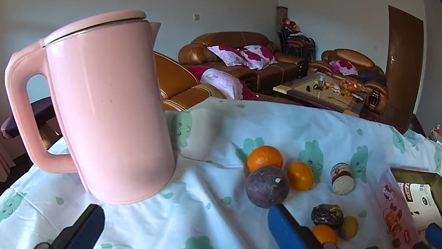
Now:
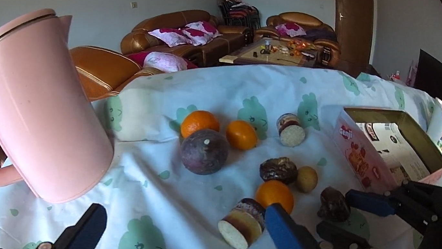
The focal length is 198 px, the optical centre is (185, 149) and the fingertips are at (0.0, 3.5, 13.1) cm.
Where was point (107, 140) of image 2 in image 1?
[172, 153]
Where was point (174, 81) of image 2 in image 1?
[246, 111]
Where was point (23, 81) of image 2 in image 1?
[108, 79]
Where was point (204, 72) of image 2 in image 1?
[274, 107]
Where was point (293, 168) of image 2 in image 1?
[341, 216]
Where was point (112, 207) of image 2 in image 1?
[171, 221]
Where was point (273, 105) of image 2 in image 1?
[330, 152]
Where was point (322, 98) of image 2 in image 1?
[372, 152]
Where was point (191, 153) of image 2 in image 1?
[259, 186]
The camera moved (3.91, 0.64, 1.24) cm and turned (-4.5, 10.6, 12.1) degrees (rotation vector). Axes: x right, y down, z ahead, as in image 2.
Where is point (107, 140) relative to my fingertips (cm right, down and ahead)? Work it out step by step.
In image 1: (172, 153)
Lens distortion: too large to triangulate
Estimated depth ≈ 26.9 cm
Right of the camera ≈ -11.1 cm
Down from the camera ≈ -1.3 cm
Offset = (right, down, depth) - fingertips = (-11.1, -1.3, 26.9) - (0.0, 3.5, 13.1) = (-11.1, -4.8, 13.8) cm
Is that point where the fingertips would close? no
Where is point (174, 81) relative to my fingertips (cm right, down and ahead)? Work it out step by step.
In image 1: (246, 111)
Lens distortion: too large to triangulate
Estimated depth ≈ 28.6 cm
Right of the camera ≈ -1.6 cm
Down from the camera ≈ -10.3 cm
Offset = (right, down, depth) - fingertips = (-1.6, -10.3, 28.6) - (0.0, 3.5, 13.1) = (-1.6, -13.8, 15.5) cm
Is that point where the fingertips would close? no
